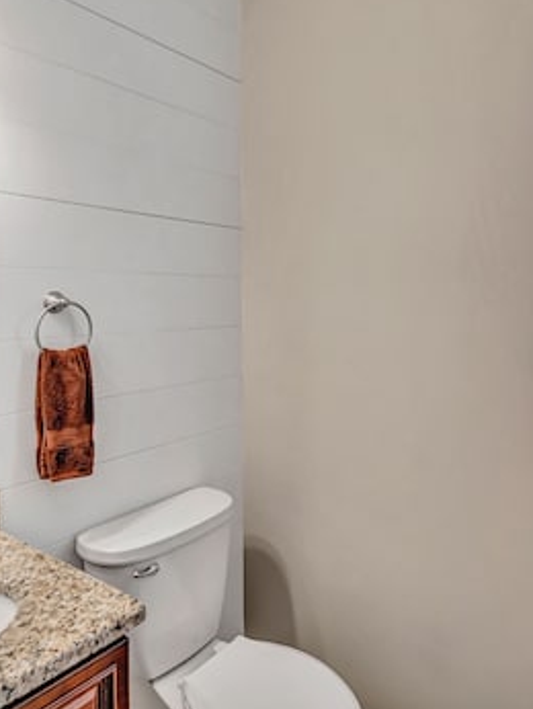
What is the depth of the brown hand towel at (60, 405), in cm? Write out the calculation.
Opposite edges: (63, 348), (66, 480)
Physical span ≈ 31.5 cm
Apparent span = √((66 - 63)² + (480 - 348)²) = 132 px
Focal length ≈ 550 px
Distance from the camera = focal length × physical span / apparent span = 550 × 31.5 / 132 = 131.2 cm
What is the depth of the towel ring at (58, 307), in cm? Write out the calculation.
Opposite edges: (34, 327), (93, 327)
Physical span ≈ 14.5 cm
Apparent span = 93 - 34 = 59 px
Distance from the camera = focal length × physical span / apparent span = 550 × 14.5 / 59 = 135.2 cm
